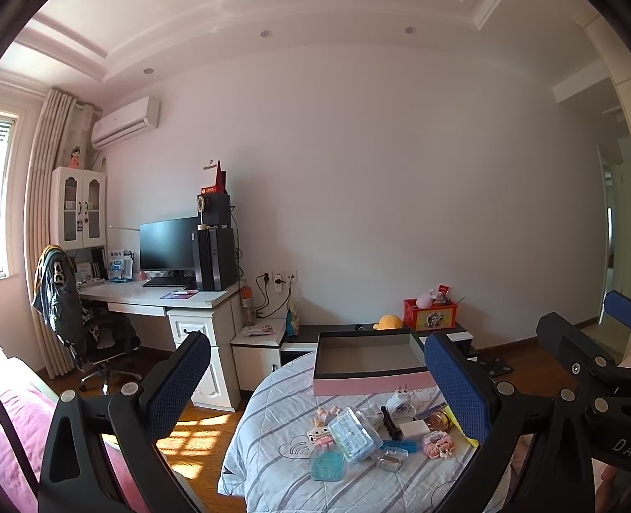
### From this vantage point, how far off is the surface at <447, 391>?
8.1 centimetres

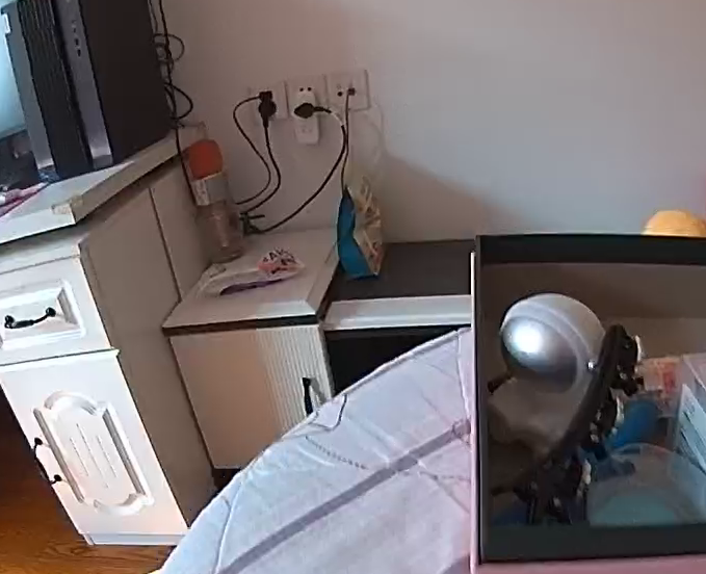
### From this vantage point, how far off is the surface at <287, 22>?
127.1 centimetres

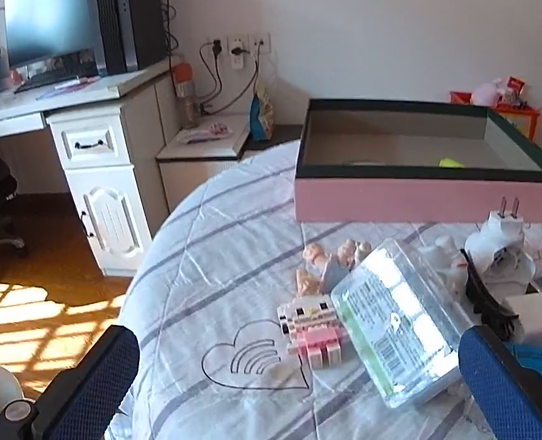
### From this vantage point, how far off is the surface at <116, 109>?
105.7 centimetres

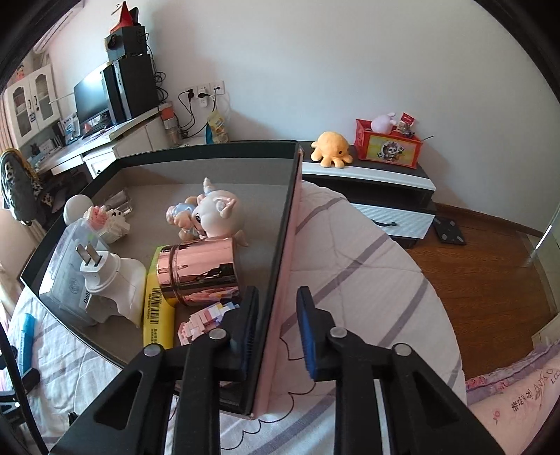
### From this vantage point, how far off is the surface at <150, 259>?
18.3 centimetres

